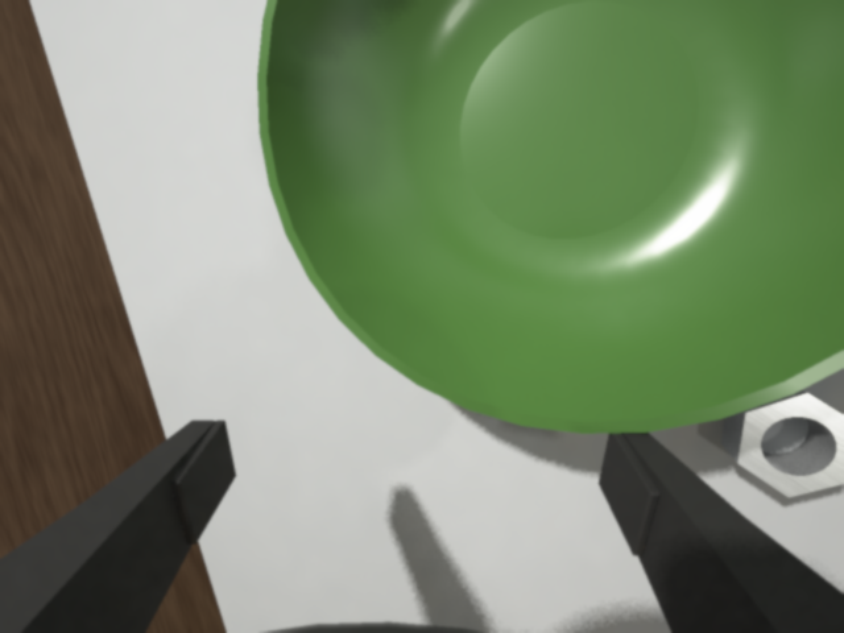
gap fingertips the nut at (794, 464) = 10.8 centimetres
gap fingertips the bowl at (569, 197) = 8.8 centimetres
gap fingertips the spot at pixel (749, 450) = 9.3 centimetres
